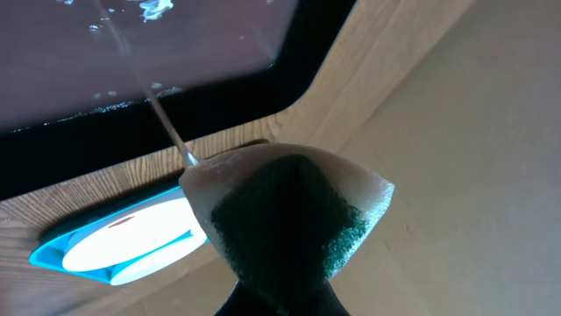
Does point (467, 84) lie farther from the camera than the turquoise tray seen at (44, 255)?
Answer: yes
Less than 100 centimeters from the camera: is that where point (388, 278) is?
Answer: yes
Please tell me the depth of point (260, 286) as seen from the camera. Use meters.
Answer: The camera is 0.065 meters from point (260, 286).
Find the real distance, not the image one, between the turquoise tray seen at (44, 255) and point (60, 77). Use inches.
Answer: 9.7 inches
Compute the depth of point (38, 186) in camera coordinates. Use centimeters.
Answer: 15.5 centimeters, roughly.
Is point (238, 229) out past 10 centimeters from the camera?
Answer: no
